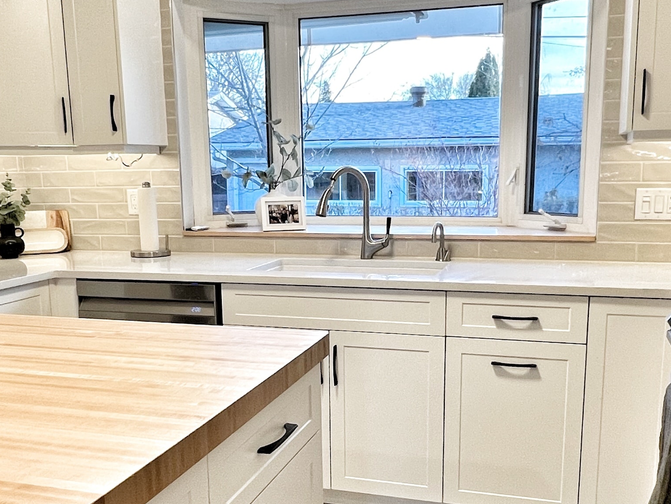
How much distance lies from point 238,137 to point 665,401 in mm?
2443

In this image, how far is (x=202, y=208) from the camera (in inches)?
139

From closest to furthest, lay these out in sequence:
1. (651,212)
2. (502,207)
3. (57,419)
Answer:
(57,419) → (651,212) → (502,207)

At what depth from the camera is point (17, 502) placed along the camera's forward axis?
2.65ft

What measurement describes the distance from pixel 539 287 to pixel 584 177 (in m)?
0.84

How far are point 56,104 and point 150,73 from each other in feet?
1.37

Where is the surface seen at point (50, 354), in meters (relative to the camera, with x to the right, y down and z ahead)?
(-0.57, 0.21, 1.46)

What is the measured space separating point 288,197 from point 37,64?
1.18 m

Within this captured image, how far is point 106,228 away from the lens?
3.49 m

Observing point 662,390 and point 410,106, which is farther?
point 410,106

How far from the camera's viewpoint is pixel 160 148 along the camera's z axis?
3.36 metres

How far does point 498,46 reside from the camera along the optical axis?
10.8 feet

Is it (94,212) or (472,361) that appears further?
(94,212)

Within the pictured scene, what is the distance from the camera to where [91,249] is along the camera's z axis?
3.53 m

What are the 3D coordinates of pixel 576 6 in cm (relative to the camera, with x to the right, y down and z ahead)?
(98, -99, 304)

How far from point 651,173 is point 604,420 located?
3.22 feet

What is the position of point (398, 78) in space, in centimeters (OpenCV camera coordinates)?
(30, -80, 348)

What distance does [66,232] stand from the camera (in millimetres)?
3514

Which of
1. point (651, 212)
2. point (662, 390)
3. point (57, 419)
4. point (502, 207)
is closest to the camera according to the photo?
point (57, 419)

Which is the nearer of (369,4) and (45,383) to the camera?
(45,383)

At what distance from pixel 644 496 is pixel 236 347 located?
1637mm

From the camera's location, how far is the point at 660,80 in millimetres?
2499

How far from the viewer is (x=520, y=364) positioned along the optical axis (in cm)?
245
